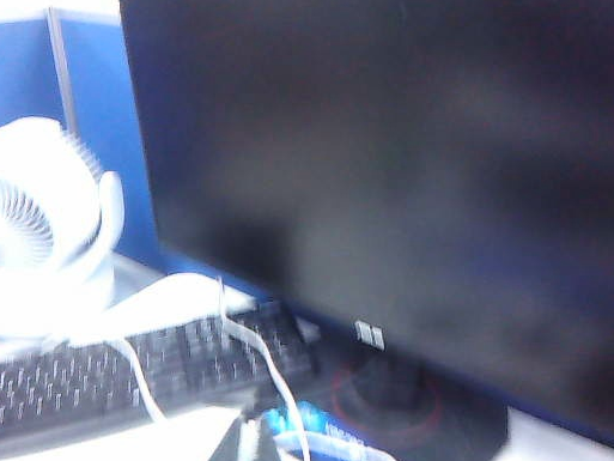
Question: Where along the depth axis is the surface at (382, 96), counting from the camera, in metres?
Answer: roughly 0.430 metres

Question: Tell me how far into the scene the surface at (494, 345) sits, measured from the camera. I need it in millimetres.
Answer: roughly 472 millimetres

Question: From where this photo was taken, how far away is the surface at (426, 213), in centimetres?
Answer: roughly 45.3 centimetres

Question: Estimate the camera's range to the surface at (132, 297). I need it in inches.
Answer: roughly 35.2 inches

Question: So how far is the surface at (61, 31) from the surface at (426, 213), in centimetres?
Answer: roughly 69.1 centimetres

